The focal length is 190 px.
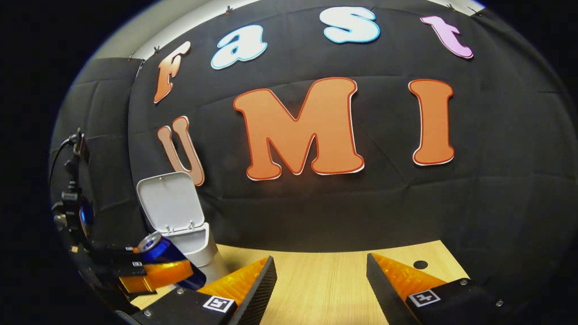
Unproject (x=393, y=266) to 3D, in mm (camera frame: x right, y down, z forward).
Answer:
(74, 85, 98)

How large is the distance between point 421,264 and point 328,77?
0.779 meters

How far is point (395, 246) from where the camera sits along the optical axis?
1.838 feet

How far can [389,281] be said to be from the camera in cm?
8.1

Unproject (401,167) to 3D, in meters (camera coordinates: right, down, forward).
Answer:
(0.336, 0.010, 0.480)

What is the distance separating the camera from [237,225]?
27.03 inches

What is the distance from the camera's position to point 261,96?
542mm

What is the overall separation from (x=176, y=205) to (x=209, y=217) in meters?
0.241

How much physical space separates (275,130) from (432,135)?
0.482 m

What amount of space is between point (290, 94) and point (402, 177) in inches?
17.52

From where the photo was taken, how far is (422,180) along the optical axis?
1.546ft

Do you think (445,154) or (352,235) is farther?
(352,235)

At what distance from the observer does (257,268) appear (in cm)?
11.9

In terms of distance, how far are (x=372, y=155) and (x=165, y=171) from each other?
0.846 meters

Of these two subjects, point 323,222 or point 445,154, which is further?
point 323,222

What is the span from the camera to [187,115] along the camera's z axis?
622 mm

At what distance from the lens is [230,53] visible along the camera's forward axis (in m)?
0.534

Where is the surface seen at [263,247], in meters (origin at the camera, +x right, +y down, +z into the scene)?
(-0.118, 0.398, 0.690)

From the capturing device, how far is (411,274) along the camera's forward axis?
0.081 metres

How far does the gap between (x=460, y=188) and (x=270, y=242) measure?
764 mm
